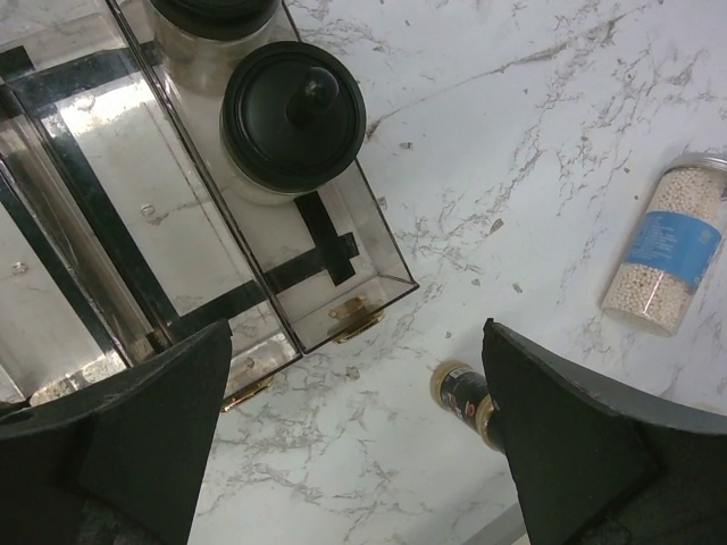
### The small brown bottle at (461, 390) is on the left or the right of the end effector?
right

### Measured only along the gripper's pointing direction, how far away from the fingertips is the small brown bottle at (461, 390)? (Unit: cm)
6.0 centimetres

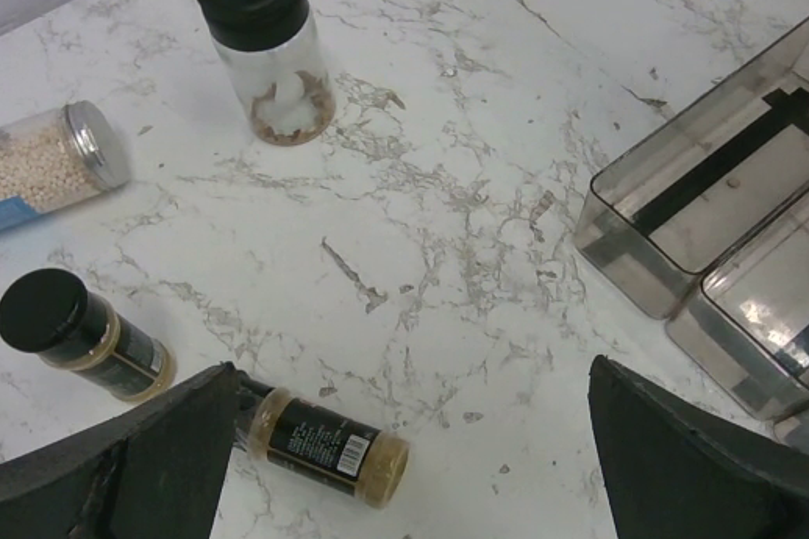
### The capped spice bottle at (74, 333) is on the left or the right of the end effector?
left

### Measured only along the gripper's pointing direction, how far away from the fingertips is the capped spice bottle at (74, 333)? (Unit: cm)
8.5 centimetres

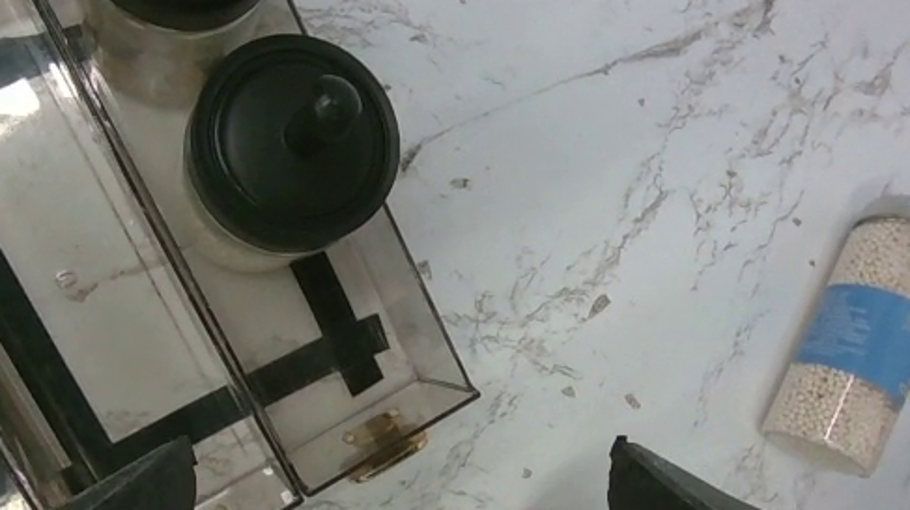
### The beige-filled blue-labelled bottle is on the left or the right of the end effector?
right

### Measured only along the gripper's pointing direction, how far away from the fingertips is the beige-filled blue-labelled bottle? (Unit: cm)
17.9 centimetres

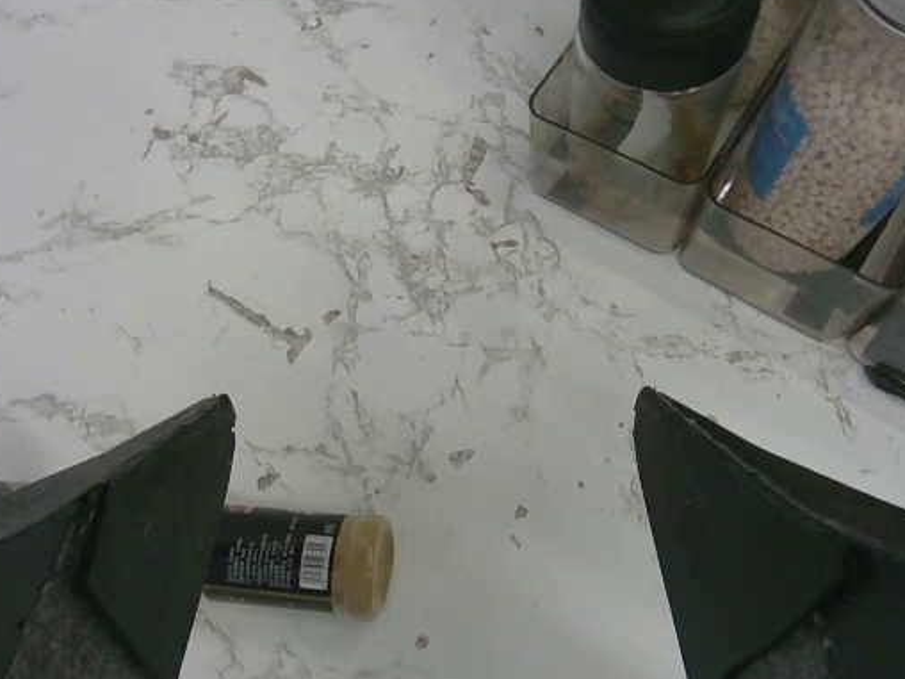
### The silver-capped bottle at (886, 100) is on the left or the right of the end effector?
right

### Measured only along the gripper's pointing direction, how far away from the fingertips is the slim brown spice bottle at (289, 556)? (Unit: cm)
1.7 centimetres

